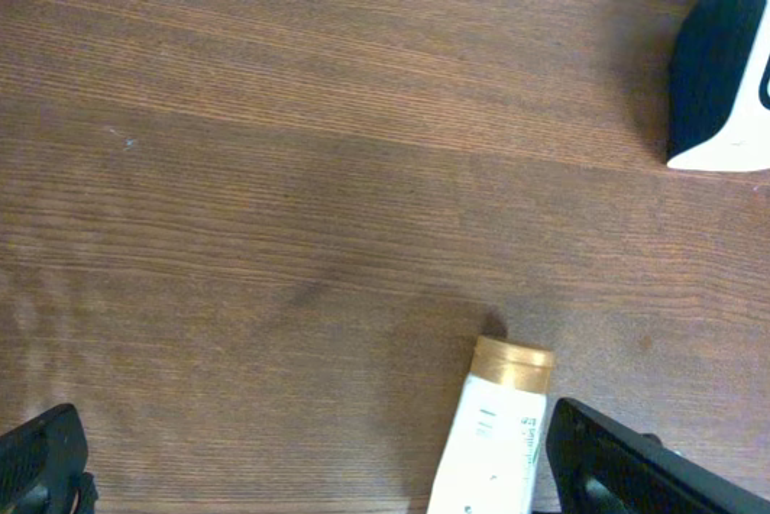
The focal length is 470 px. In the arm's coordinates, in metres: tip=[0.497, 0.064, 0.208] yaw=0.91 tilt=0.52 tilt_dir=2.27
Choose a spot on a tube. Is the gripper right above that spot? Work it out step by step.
Tube: pixel (489, 449)
Going straight down, the gripper lands at: (278, 329)
Error right in the picture: about 0.129 m
Error up in the picture: about -0.070 m
Picture right, in the arm's axes = (cos(yaw), sin(yaw)) = (cos(0.91), sin(0.91)) = (0.614, 0.790)
Picture up, in the arm's axes = (-sin(yaw), cos(yaw)) = (-0.790, 0.614)
Move = error right * picture right + error up * picture up = 0.129 * (0.614, 0.790) + (-0.070) * (-0.790, 0.614) = (0.135, 0.059) m
Goal = tip + move = (0.497, 0.064) + (0.135, 0.059) = (0.632, 0.123) m
Length of the move = sqrt(0.135^2 + 0.059^2) = 0.147 m
Lined up (within 0.02 m)? 0.147 >= 0.02, so no
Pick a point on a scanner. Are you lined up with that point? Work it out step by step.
Scanner: pixel (724, 80)
Going straight down, the gripper lands at: (278, 329)
Error right in the picture: about 0.280 m
Error up in the picture: about 0.163 m
Picture right, in the arm's axes = (cos(yaw), sin(yaw)) = (cos(0.91), sin(0.91)) = (0.614, 0.790)
Picture up, in the arm's axes = (-sin(yaw), cos(yaw)) = (-0.790, 0.614)
Move = error right * picture right + error up * picture up = 0.280 * (0.614, 0.790) + 0.163 * (-0.790, 0.614) = (0.043, 0.321) m
Goal = tip + move = (0.497, 0.064) + (0.043, 0.321) = (0.540, 0.385) m
Length of the move = sqrt(0.043^2 + 0.321^2) = 0.324 m
Lined up (within 0.02 m)? 0.324 >= 0.02, so no
